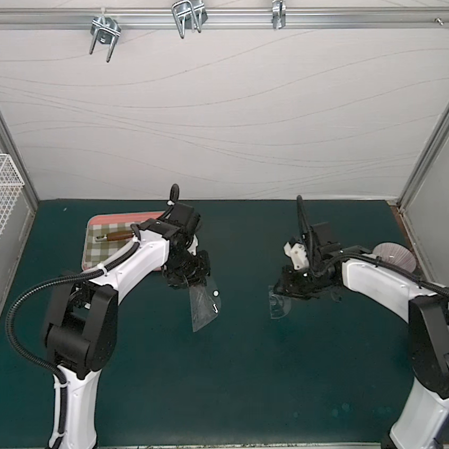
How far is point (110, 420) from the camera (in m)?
0.830
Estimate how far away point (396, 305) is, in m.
0.581
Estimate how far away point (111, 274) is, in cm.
57.6
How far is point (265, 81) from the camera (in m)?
0.966
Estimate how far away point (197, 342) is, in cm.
94.8
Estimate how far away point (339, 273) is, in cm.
70.7
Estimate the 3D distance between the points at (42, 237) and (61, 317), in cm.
68.1
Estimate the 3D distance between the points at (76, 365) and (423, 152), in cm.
108.5
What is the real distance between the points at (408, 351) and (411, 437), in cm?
18.4
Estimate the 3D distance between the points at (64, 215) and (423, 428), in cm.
104.8
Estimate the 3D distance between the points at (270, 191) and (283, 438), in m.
0.715
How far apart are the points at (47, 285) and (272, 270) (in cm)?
51.4
